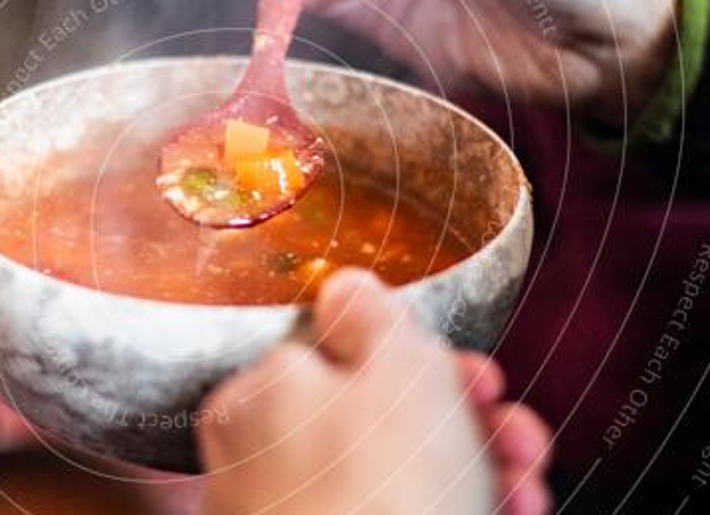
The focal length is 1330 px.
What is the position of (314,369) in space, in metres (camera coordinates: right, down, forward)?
(-0.01, 0.03, 0.33)

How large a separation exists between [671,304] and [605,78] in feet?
0.23

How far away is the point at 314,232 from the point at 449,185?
0.04 meters

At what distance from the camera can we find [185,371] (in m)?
0.31

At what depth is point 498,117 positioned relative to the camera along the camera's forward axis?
1.34ft

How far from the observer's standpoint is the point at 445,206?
38 centimetres

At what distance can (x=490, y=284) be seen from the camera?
328 mm

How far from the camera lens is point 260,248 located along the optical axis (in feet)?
1.20

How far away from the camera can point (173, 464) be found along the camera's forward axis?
0.34 metres

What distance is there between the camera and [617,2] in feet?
1.27

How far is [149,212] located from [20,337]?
0.07 m

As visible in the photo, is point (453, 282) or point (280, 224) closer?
point (453, 282)

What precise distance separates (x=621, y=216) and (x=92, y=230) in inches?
6.2

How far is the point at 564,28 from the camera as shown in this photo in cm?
39

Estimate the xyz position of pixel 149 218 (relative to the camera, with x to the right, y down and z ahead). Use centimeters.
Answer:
(-6, -1, 37)

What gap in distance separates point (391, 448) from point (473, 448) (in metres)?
0.03

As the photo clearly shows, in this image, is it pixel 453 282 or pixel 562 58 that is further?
pixel 562 58

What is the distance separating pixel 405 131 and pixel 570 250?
7 centimetres

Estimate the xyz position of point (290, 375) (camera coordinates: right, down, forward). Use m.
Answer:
(-0.02, 0.03, 0.33)

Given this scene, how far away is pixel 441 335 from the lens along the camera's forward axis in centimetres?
33
